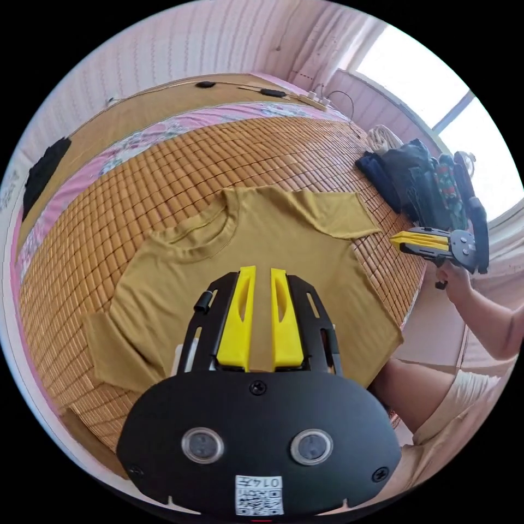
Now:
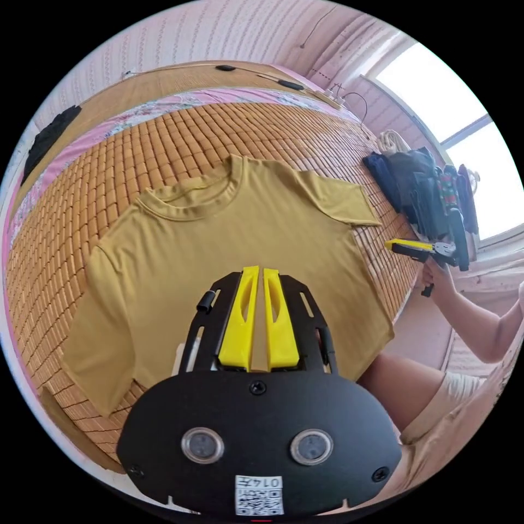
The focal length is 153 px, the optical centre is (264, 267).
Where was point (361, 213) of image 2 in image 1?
[359, 223]
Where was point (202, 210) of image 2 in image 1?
[207, 250]
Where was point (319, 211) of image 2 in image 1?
[317, 231]
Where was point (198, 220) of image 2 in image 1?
[205, 259]
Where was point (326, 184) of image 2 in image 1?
[321, 200]
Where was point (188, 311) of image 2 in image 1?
hidden
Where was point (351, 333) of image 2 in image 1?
[358, 345]
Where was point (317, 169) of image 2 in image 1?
[310, 185]
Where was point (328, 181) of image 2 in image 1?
[323, 196]
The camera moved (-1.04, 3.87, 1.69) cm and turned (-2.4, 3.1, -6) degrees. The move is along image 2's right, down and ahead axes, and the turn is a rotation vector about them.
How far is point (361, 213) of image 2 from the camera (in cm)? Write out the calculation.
Match in image 1: (359, 223)
Lens distortion: too large to triangulate
Estimated depth ≈ 34.4 cm
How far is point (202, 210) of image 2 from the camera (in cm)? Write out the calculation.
Match in image 1: (207, 250)
Lens distortion: too large to triangulate
Estimated depth ≈ 21.4 cm
